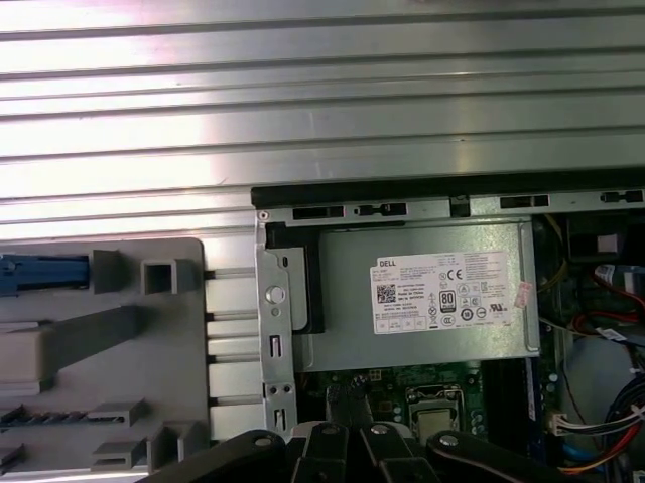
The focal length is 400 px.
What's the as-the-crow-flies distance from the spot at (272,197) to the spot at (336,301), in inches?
2.6 inches
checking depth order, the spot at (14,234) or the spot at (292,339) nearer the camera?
the spot at (292,339)
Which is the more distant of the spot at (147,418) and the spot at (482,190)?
the spot at (147,418)
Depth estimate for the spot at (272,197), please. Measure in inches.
8.2 inches
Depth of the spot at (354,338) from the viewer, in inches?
8.6 inches
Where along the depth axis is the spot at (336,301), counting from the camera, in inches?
8.6 inches
